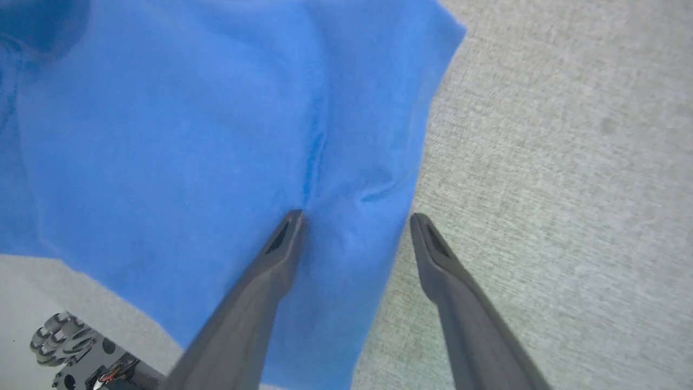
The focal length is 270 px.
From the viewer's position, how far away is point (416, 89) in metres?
0.102

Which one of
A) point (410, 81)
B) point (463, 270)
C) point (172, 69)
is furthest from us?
point (172, 69)

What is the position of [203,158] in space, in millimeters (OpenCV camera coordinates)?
(-66, -16, 124)

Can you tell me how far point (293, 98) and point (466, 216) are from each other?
0.088 metres

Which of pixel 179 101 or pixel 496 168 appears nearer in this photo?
pixel 496 168

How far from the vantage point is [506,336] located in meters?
0.059

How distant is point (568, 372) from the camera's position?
99mm

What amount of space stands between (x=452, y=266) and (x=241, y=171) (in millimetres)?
97

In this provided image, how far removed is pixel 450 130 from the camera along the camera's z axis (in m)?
0.106

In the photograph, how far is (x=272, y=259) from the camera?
8.2 centimetres

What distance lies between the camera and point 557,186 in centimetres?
10.0

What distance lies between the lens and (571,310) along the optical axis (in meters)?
0.098

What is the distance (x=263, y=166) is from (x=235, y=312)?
0.072 meters

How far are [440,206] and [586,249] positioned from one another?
0.183 feet

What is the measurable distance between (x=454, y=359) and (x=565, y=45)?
12.0cm

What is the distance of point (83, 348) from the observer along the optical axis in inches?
14.81

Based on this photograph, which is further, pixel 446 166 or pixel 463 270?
pixel 446 166

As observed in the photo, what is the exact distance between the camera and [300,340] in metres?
0.116

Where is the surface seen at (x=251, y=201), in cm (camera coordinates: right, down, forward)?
(-4.4, 0.4, 12.4)

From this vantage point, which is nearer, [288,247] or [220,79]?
[288,247]

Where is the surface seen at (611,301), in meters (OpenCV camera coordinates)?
(0.100, 0.041, 0.096)

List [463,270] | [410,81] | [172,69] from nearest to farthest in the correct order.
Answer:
[463,270], [410,81], [172,69]

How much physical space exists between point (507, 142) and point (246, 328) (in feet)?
0.355
